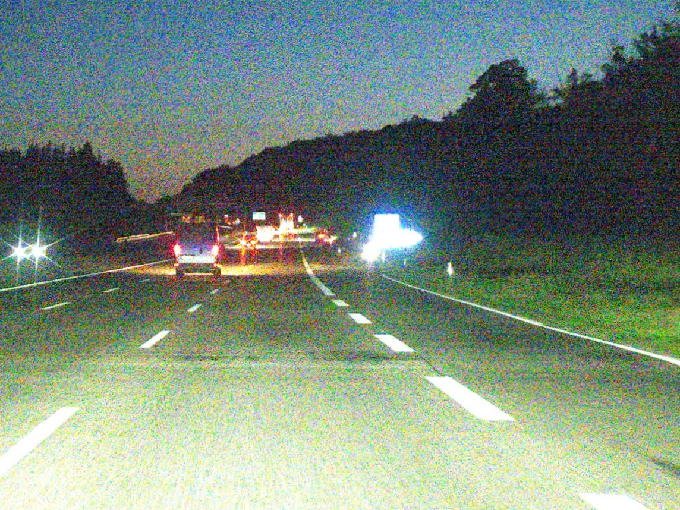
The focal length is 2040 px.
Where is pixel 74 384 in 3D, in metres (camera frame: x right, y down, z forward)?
(-3.00, 1.45, 22.90)

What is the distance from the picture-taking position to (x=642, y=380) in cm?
2437

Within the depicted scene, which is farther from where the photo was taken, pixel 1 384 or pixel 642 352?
pixel 642 352

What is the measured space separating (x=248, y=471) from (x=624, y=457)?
298 cm

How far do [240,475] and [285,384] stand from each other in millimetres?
9229

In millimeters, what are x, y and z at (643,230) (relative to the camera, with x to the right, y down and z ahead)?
(8391, -656, 56640)

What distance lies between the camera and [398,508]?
12225 millimetres

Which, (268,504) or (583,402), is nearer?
(268,504)

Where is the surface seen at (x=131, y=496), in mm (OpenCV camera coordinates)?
(-1313, 1516, 12812)

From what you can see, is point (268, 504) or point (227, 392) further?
point (227, 392)

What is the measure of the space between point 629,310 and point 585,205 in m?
27.8

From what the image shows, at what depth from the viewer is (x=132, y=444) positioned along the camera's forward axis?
1597cm

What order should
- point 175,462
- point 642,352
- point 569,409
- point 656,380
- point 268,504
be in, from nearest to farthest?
point 268,504
point 175,462
point 569,409
point 656,380
point 642,352

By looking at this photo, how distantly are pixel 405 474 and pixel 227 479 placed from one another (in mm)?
1262

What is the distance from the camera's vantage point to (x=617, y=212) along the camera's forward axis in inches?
2486

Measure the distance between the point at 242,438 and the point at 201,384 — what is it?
21.3 feet

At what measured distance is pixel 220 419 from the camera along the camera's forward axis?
1837 centimetres

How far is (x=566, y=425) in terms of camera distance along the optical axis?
18050 mm

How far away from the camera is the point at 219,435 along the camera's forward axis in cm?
1691

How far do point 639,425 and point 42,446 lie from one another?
17.7ft

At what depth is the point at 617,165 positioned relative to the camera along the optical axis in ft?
216

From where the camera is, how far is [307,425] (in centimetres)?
1772

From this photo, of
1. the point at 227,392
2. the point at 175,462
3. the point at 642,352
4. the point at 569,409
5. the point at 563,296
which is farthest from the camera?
the point at 563,296
